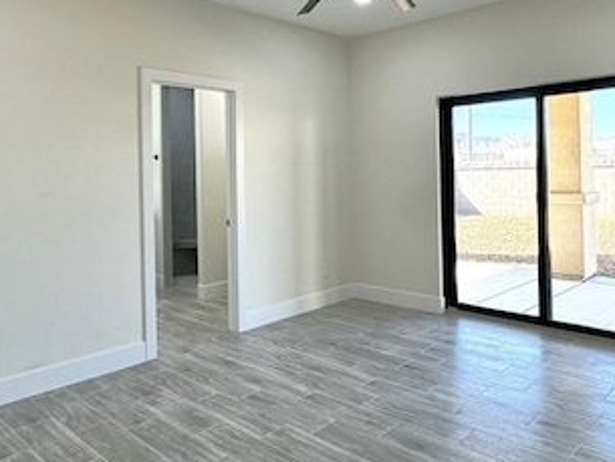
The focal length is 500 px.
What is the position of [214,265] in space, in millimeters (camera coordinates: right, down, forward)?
(-1077, 336, 5872)

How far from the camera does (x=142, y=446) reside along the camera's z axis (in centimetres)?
272

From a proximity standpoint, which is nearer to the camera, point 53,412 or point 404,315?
point 53,412

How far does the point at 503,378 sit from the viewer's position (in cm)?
343

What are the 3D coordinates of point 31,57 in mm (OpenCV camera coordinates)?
(-1799, -1149, 3113)

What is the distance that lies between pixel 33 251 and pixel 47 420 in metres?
1.02

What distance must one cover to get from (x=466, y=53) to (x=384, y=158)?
134 centimetres

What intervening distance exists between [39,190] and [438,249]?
3.48 m

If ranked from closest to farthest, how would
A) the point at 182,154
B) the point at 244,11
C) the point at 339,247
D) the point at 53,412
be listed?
1. the point at 53,412
2. the point at 244,11
3. the point at 339,247
4. the point at 182,154

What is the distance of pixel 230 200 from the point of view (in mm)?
4470

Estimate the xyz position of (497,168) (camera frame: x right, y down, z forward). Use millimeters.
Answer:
(1801, -636, 4697)

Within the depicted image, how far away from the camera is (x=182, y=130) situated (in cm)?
684

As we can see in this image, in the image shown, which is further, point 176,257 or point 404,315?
point 176,257

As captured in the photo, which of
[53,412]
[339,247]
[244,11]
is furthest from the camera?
[339,247]

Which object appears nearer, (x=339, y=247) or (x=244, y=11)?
(x=244, y=11)

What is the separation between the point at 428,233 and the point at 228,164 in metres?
2.07

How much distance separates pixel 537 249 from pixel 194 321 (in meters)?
3.21

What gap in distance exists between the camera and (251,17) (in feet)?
14.2

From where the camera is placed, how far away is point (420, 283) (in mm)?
5099

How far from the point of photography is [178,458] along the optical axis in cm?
261

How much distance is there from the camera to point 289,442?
8.97 feet

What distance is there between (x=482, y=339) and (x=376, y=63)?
2902 mm

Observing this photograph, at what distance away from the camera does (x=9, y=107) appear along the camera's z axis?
10.0 ft
